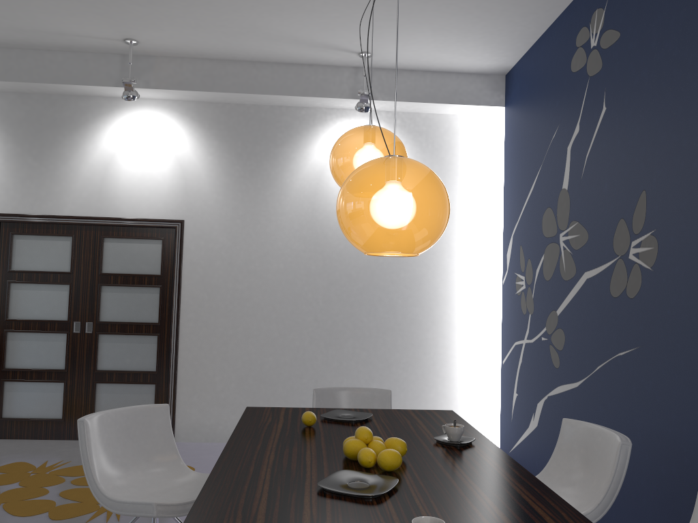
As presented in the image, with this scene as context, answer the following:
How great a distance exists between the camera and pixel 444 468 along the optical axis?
2182mm

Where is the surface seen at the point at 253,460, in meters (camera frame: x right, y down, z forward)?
(-0.35, 0.73, 2.22)

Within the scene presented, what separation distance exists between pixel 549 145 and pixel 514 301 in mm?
1379

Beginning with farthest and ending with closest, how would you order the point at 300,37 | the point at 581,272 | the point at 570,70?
the point at 300,37 > the point at 570,70 > the point at 581,272

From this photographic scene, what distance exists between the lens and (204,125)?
575cm

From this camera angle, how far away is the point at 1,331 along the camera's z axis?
554 cm

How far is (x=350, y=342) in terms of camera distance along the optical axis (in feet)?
18.8

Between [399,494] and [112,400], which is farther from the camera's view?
[112,400]

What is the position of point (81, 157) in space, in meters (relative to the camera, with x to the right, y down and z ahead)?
(-2.50, -0.97, 5.65)

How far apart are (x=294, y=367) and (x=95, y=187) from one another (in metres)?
2.50

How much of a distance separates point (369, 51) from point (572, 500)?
388 centimetres

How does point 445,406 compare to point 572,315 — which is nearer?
point 572,315

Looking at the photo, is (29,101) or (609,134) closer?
(609,134)

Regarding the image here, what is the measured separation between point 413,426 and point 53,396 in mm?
4069

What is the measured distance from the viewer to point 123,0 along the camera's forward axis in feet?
14.5

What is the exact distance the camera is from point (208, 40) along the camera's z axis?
5074 millimetres

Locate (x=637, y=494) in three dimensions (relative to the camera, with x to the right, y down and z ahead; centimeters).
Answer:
(153, 123, 320)

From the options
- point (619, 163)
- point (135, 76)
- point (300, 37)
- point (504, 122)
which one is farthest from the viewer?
point (504, 122)

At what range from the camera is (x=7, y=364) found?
18.2ft

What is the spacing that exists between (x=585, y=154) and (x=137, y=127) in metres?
4.00

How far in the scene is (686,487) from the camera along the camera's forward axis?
9.18ft

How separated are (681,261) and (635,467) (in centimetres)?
116

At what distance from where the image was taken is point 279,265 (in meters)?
5.72
